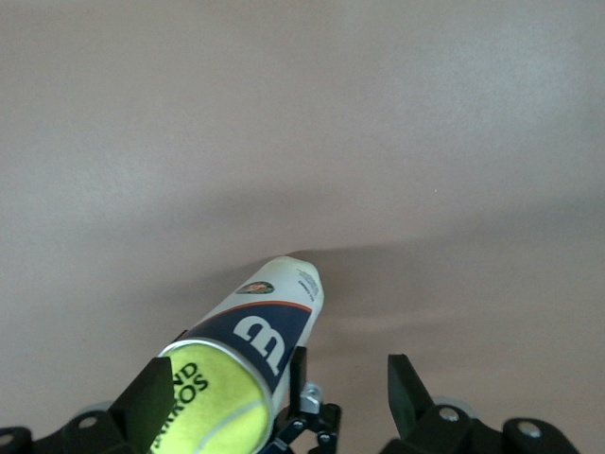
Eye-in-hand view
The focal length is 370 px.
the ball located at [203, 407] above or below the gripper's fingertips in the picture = below
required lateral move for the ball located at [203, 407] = left
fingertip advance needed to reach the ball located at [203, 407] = 15 mm
